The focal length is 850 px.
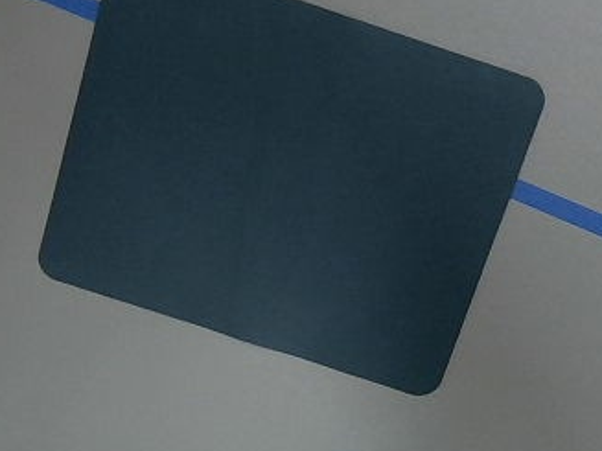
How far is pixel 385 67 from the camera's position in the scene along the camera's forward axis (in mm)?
392

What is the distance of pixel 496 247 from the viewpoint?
1.323ft

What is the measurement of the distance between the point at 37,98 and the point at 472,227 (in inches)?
8.44

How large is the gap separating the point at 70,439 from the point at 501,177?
256 millimetres

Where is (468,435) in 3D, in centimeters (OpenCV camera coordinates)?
(8.5, 10.6, 42.3)

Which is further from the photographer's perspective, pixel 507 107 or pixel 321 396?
pixel 321 396

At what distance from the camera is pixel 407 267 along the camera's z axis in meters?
0.409

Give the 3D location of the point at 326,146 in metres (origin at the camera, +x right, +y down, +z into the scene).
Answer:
(0.012, -0.037, 0.402)

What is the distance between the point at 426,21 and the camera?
387 mm

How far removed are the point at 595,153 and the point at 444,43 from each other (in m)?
0.087

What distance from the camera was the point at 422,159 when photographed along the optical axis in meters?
0.398

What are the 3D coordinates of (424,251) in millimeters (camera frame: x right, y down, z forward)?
(60, 12, 407)

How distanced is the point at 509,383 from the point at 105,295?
0.673ft

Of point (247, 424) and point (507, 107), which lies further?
point (247, 424)

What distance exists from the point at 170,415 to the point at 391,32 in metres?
0.220

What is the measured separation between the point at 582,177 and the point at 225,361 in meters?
0.196

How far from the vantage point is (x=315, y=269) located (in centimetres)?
41.4

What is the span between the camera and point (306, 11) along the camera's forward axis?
0.391 metres

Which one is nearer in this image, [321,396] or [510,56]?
[510,56]

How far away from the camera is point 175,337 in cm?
42.8

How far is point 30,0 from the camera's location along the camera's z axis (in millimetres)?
404
